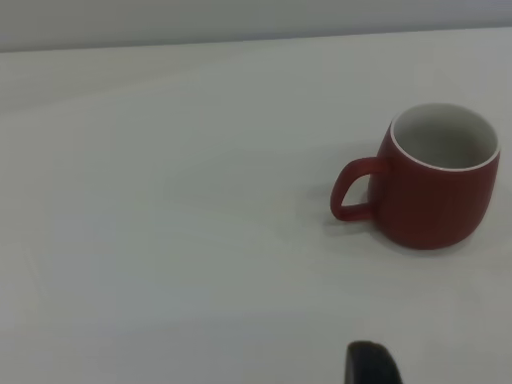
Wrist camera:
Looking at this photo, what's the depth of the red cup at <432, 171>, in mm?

Approx. 429 mm

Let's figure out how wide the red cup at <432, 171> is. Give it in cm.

Approx. 8.9 cm

